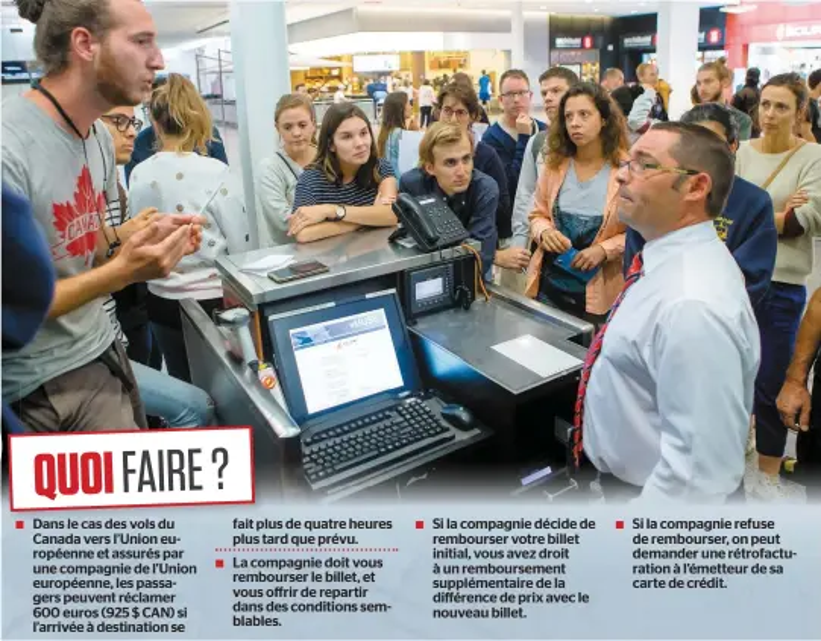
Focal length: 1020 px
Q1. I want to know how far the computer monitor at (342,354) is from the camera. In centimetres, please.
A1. 244.9

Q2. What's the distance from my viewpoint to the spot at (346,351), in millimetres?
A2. 2453

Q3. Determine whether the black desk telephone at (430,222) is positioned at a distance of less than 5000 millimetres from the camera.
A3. Yes.

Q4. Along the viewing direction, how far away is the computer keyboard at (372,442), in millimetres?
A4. 2332

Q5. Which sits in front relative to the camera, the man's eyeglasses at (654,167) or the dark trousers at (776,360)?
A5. man's eyeglasses

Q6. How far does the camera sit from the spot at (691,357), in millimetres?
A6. 1969

